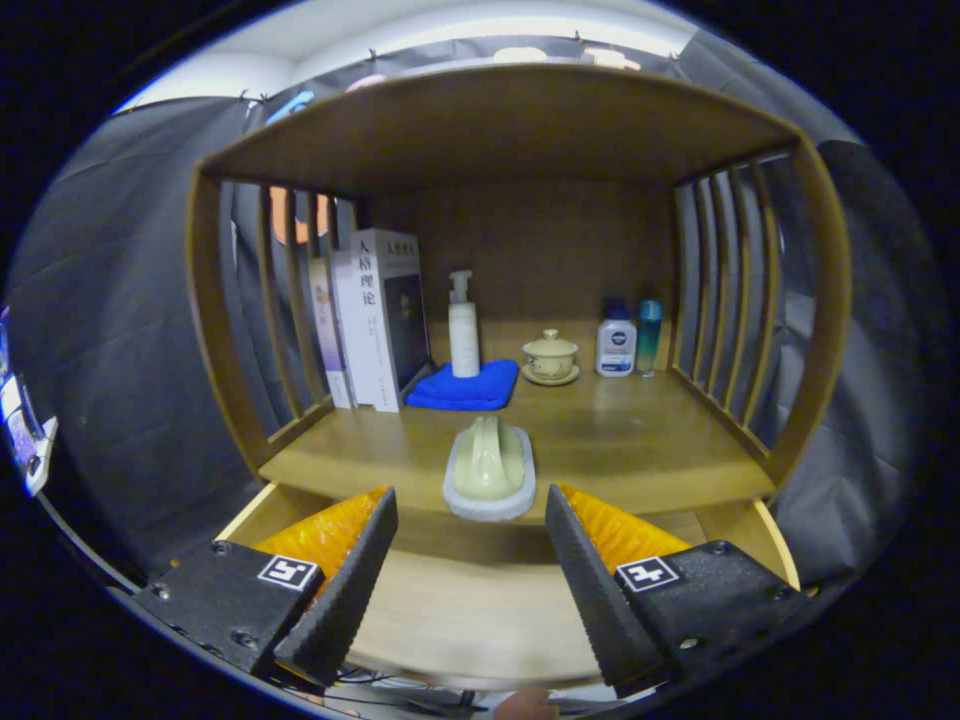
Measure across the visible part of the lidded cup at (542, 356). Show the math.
Real size ≈ 7.6 cm
Edges: (524, 355), (576, 360)
Size in the image = √((576 − 524)² + (360 − 355)²) = 52 px
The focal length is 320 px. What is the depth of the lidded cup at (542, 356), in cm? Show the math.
Distance from the camera = focal length × real size / size in the image = 320 × 7.6 / 52 = 46.8 cm
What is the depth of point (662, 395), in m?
0.405
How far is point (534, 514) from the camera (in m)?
0.221
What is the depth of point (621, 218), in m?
0.426
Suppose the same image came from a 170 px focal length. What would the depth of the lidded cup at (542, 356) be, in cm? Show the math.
Distance from the camera = focal length × real size / size in the image = 170 × 7.6 / 52 = 24.8 cm
